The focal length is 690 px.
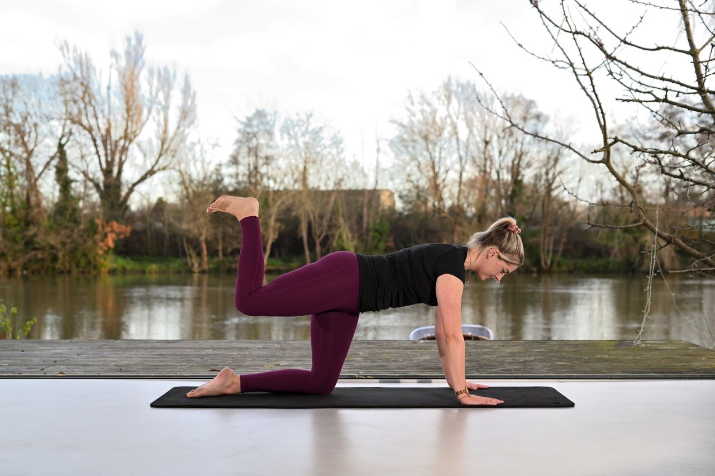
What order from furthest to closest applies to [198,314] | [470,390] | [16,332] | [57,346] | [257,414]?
[198,314], [16,332], [57,346], [470,390], [257,414]

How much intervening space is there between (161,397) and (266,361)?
3.77 feet

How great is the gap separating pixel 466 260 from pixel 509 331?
7619mm

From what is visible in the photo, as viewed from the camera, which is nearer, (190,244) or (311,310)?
(311,310)

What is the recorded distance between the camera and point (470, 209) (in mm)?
20484

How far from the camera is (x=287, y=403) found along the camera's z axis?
255cm

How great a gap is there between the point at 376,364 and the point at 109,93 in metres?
19.3

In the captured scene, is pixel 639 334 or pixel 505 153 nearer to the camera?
pixel 639 334

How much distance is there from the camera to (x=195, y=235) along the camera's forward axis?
20500mm

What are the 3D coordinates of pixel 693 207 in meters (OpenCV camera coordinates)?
(1.87, -0.17, 3.82)

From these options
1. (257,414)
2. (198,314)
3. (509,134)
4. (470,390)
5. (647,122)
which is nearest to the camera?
(257,414)

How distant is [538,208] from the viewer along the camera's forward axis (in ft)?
69.8

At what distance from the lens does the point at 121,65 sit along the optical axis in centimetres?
2103

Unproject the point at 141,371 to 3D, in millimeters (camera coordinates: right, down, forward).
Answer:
(-1063, 656, 3383)

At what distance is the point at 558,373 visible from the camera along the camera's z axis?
133 inches

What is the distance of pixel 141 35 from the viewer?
2100cm

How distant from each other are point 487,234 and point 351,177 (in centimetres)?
1946

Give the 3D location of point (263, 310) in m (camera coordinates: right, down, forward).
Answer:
(-0.34, 0.27, 2.50)

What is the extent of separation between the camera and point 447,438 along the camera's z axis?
212 cm

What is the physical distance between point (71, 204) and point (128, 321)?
8761 millimetres

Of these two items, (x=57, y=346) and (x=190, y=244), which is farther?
(x=190, y=244)

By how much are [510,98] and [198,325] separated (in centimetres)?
1380

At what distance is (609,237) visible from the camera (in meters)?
20.0
